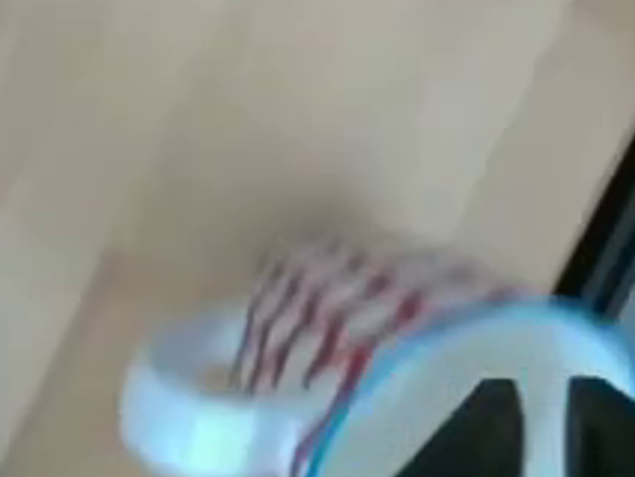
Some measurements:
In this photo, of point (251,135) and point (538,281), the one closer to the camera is point (251,135).
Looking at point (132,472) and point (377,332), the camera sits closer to point (377,332).
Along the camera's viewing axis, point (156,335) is 11.5 inches out.
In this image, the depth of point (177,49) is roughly 10.9 inches.
